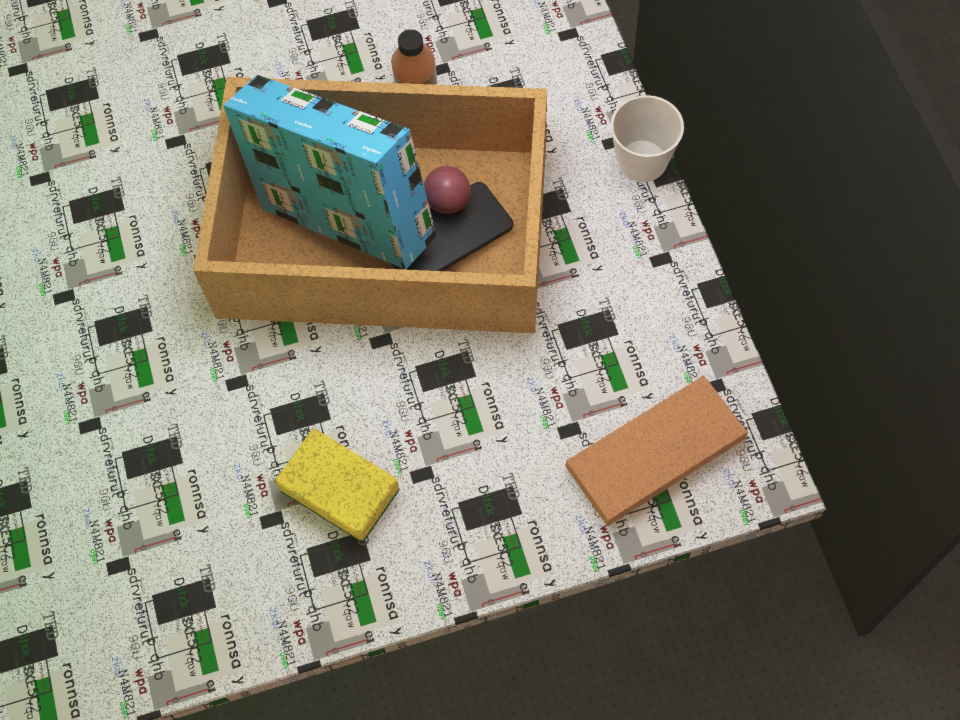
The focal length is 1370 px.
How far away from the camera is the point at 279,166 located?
157.5 cm

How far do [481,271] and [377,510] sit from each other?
0.327m

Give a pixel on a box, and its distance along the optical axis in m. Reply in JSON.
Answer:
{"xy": [655, 450], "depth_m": 1.520}

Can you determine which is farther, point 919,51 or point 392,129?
point 919,51

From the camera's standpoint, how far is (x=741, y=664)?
2.343 meters

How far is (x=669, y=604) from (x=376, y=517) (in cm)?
102.0

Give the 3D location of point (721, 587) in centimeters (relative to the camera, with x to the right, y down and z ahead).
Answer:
(42.2, 39.8, 239.9)

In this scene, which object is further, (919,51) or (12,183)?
(919,51)

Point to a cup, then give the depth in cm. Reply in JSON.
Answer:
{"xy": [646, 136], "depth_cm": 170.1}

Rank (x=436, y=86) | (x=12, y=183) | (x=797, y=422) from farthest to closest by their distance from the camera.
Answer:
(x=797, y=422) → (x=12, y=183) → (x=436, y=86)

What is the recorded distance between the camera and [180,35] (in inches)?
71.00

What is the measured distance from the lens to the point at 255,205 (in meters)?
1.690

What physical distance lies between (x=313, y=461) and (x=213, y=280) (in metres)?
0.233

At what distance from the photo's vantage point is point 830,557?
2381mm

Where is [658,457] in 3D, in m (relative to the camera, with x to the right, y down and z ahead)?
(0.197, 0.108, 1.517)

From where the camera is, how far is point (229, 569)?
4.937 ft

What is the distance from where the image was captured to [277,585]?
149.6 centimetres

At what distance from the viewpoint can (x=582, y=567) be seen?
1492 millimetres

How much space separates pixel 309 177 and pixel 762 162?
0.868 m
